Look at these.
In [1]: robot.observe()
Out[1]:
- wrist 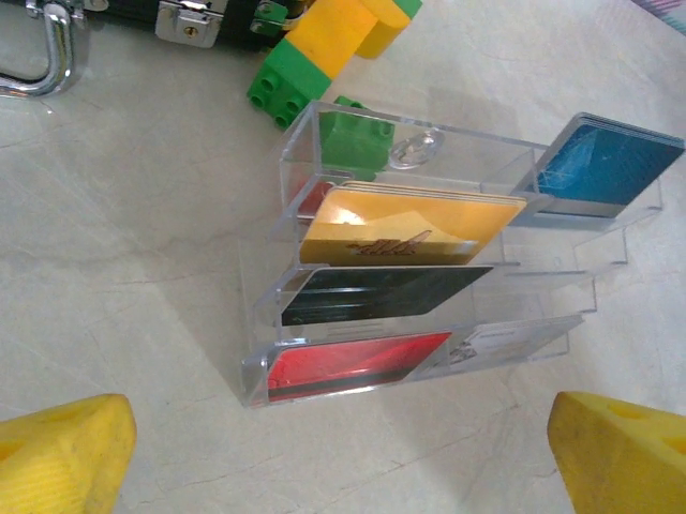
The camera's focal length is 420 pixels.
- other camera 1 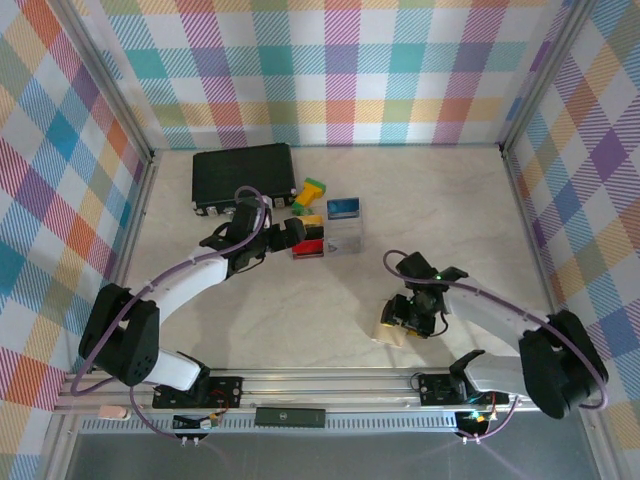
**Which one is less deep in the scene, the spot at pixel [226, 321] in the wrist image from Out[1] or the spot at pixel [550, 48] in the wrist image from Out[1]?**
spot at pixel [226, 321] in the wrist image from Out[1]

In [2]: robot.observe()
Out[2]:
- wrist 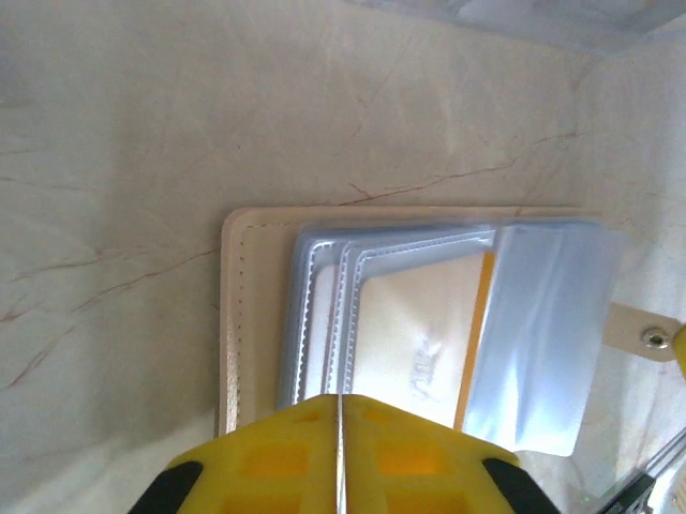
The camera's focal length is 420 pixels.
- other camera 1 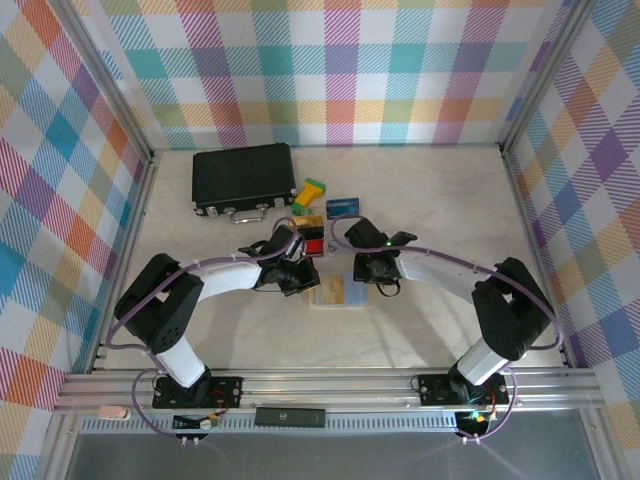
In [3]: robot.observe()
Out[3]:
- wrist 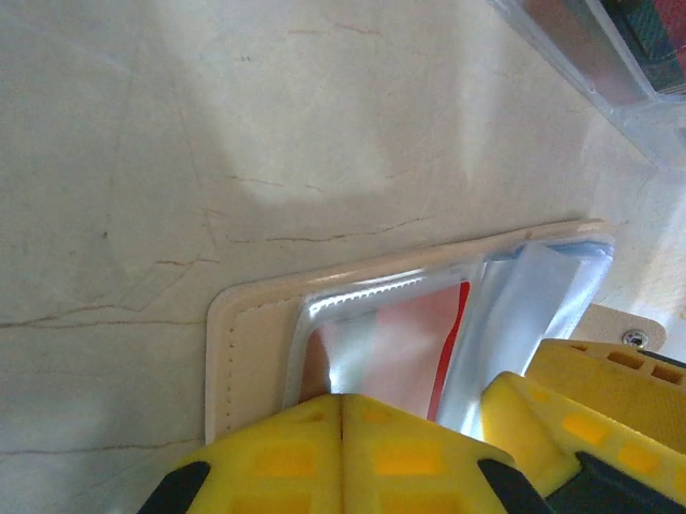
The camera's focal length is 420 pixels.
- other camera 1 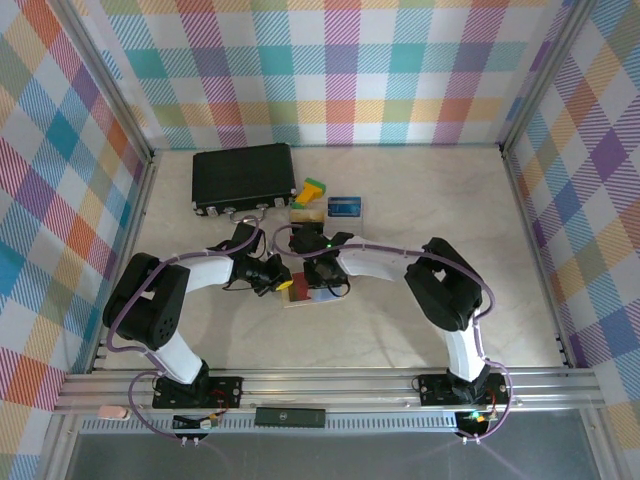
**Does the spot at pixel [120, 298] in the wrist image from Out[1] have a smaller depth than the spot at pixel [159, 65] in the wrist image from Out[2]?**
no

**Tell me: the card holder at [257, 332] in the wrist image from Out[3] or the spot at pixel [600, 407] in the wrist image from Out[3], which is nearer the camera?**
card holder at [257, 332] in the wrist image from Out[3]

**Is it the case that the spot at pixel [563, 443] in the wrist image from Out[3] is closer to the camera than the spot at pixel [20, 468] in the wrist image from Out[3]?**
no

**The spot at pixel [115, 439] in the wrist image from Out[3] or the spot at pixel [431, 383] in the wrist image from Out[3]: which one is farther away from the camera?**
spot at pixel [431, 383] in the wrist image from Out[3]

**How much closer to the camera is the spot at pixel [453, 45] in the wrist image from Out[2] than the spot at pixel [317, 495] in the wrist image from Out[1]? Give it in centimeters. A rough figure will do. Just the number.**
10

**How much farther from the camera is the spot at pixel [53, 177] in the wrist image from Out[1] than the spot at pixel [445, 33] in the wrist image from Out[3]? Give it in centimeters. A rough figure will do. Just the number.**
10

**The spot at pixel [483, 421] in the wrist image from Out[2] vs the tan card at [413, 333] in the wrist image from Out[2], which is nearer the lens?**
tan card at [413, 333] in the wrist image from Out[2]

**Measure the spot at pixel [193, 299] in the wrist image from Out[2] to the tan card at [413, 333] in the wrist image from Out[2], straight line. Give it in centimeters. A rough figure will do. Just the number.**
7

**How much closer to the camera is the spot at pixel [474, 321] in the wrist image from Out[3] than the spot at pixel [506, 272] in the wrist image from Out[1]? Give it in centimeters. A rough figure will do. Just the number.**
8

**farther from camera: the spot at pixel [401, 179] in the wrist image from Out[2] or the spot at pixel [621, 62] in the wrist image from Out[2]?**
spot at pixel [621, 62] in the wrist image from Out[2]

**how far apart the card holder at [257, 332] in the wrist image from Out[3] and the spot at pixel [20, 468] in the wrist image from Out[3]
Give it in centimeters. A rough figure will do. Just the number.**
4

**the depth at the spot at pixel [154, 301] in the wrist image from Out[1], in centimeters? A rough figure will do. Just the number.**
18

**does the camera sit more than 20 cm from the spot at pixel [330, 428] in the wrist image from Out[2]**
no

